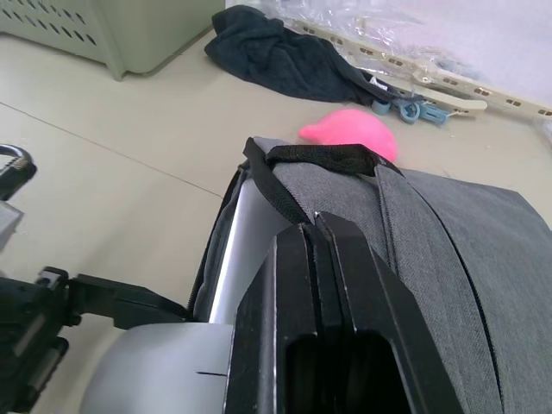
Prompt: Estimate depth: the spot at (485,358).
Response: 9.4 centimeters

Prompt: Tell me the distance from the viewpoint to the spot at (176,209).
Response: 31.3 centimeters

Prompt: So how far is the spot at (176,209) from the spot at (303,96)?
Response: 25.0 centimeters

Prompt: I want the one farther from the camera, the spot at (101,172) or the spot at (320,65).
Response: the spot at (320,65)

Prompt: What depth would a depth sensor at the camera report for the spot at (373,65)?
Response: 47.1 centimeters

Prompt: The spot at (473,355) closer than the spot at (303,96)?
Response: yes

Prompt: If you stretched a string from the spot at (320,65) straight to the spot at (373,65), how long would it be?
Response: 7.7 centimeters

